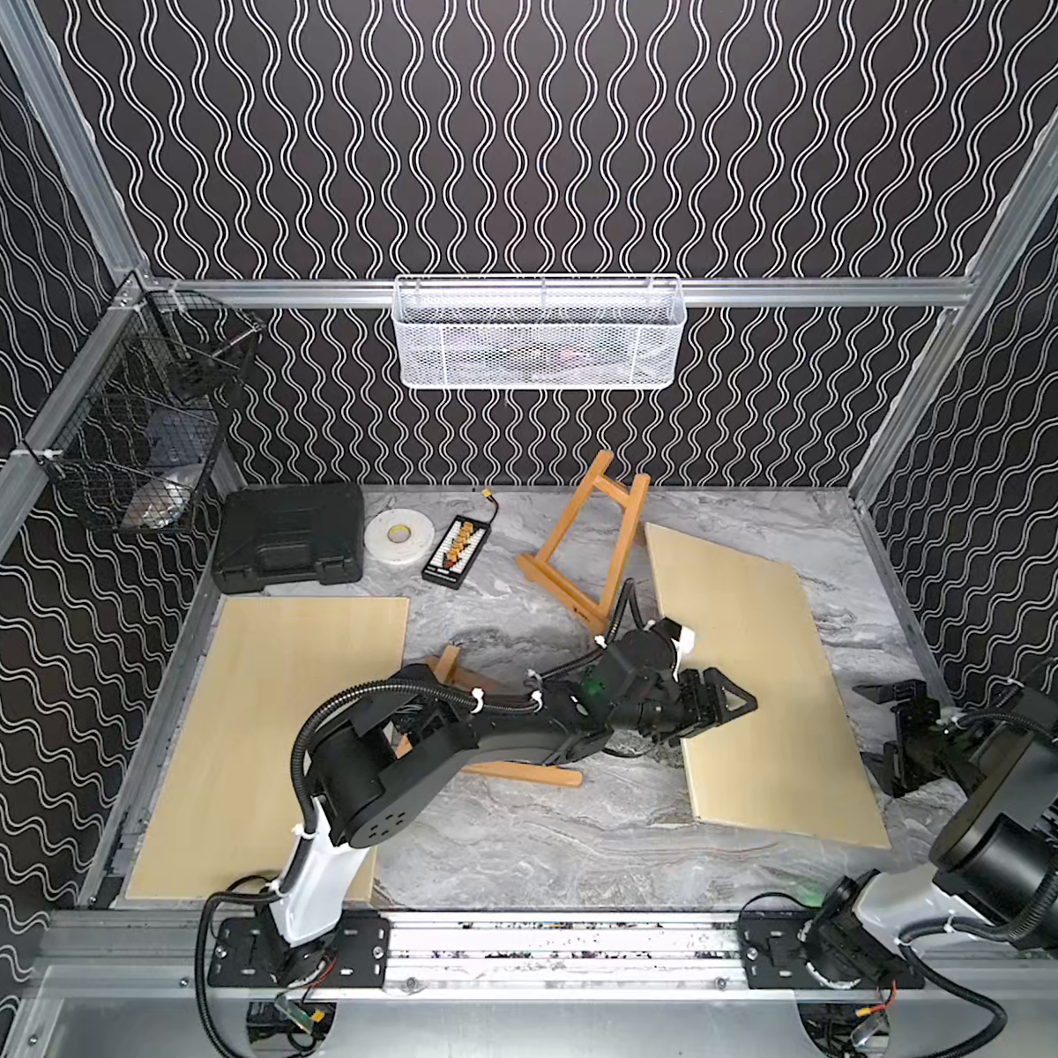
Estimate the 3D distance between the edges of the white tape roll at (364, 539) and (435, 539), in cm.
12.5
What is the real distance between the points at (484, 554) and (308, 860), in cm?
64.2
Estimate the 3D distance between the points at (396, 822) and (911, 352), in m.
1.045
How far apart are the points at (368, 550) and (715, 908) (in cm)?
74.2
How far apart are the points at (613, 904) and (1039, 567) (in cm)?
68.1
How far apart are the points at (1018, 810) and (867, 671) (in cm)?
55.7
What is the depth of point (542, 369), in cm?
91.5
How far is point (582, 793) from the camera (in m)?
0.883
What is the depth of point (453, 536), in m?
1.136
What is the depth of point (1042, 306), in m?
0.839
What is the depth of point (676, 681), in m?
0.788
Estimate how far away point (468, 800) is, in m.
0.876
